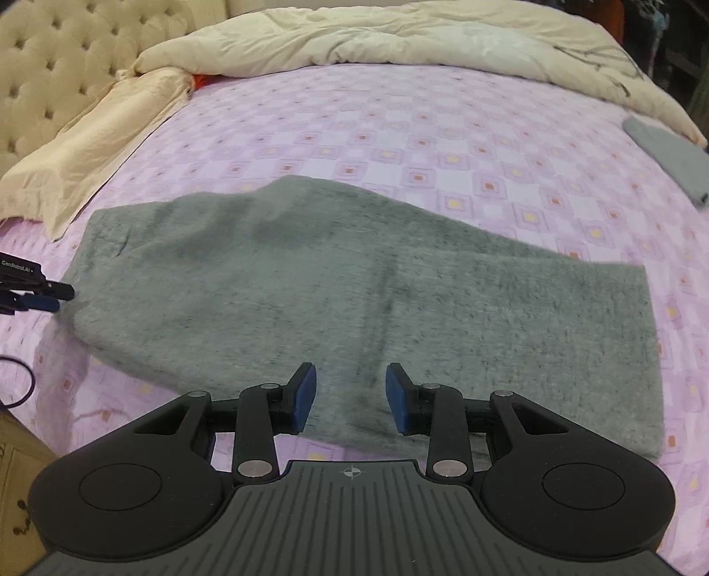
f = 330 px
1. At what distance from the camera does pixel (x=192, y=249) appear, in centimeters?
I'd estimate 30.6 cm.
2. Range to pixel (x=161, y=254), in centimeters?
30.4 cm, roughly.
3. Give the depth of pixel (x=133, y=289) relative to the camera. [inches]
Roughly 11.3 in.
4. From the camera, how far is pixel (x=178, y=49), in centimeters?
It's 67.3 cm away.
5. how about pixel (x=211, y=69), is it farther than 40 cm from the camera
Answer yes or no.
Yes
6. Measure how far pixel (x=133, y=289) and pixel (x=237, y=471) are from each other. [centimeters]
I'd say 30.7 cm.
